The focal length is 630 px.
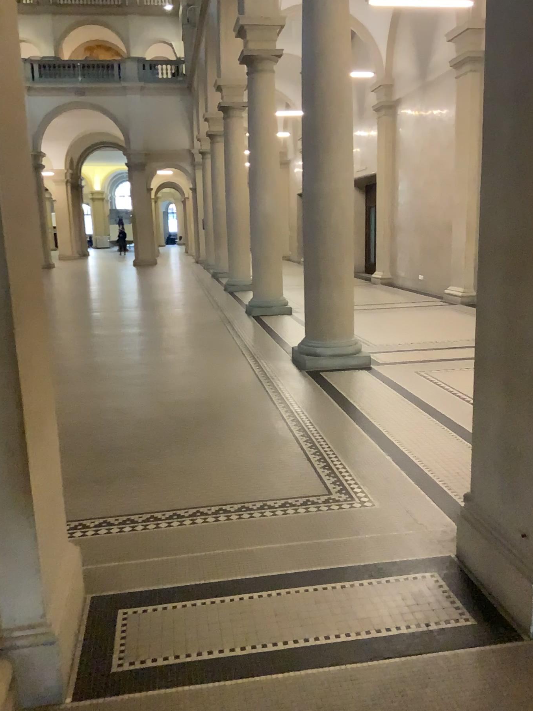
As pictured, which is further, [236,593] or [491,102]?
[236,593]

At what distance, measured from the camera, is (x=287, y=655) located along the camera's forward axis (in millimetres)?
2244

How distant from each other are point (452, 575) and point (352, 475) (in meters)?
1.16

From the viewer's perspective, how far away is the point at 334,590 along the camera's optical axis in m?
2.63

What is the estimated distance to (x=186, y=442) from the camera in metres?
4.46

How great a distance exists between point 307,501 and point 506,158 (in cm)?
204

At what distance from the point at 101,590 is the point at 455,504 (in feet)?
6.12

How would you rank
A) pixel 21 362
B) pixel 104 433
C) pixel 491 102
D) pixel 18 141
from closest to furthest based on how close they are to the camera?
1. pixel 18 141
2. pixel 21 362
3. pixel 491 102
4. pixel 104 433

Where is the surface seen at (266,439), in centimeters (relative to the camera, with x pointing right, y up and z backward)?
(0, -59, -445)

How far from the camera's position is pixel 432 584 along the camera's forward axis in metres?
2.65

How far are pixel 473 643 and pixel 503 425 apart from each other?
82cm

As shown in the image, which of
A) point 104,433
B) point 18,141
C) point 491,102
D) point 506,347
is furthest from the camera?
point 104,433

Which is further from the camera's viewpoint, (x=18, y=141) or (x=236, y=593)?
(x=236, y=593)

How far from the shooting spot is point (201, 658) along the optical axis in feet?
7.37

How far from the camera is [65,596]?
7.28ft

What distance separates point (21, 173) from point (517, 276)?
1.79m

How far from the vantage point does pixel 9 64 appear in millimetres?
1831

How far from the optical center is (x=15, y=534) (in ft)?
6.66

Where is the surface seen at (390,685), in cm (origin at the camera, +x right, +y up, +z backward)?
(41, -108, -209)

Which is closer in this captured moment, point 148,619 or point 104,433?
point 148,619

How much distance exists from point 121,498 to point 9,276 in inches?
79.0

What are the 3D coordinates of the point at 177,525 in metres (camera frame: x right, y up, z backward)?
(-0.46, -0.87, -3.25)

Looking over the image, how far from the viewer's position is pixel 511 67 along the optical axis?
87.4 inches
